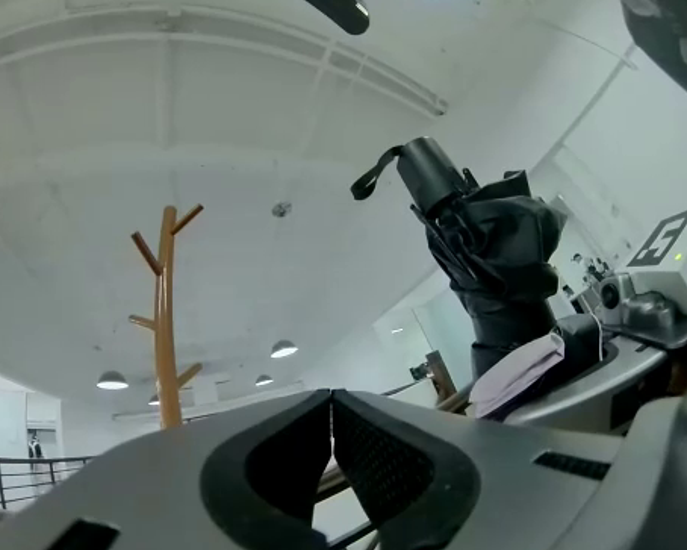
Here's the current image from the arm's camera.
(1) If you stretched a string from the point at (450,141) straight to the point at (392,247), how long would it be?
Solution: 186 cm
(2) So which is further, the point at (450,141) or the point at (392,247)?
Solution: the point at (392,247)
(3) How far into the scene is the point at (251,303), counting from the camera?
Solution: 399 cm
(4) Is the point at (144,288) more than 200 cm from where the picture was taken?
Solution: yep
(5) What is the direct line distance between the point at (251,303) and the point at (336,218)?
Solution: 220 cm
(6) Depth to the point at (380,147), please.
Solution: 262 cm
